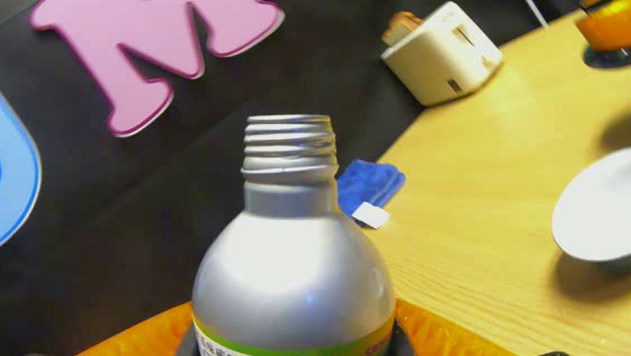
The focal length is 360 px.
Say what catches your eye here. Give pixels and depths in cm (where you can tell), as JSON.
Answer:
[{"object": "open cup", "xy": [620, 207]}, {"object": "bottle", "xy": [292, 309], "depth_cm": 8.0}, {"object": "wood-grain table", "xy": [507, 196], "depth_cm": 32.1}]

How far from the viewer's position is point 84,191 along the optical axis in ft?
1.55

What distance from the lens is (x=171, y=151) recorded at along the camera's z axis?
0.53 metres

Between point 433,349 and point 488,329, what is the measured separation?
5.14 inches

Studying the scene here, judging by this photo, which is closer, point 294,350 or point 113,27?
point 294,350

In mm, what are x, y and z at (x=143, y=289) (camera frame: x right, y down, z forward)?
(-291, 229, 540)

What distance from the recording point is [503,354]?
86mm

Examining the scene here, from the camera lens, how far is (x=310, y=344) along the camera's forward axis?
7.9cm

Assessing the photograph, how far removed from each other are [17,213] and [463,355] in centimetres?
60.5

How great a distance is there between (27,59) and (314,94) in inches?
20.19

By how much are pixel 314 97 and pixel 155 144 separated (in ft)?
0.98

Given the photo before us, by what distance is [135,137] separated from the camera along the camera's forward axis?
49.8cm

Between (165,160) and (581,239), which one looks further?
(165,160)

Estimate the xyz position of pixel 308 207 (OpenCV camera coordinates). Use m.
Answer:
(-0.002, 0.008, 0.090)

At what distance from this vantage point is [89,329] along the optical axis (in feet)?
1.65

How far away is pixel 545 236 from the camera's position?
0.760ft

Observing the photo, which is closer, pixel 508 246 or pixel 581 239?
pixel 581 239

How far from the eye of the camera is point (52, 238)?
0.46m
